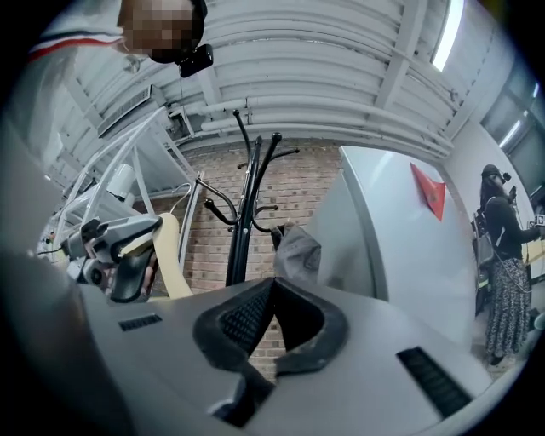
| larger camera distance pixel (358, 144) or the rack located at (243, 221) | Pixel (358, 144) |
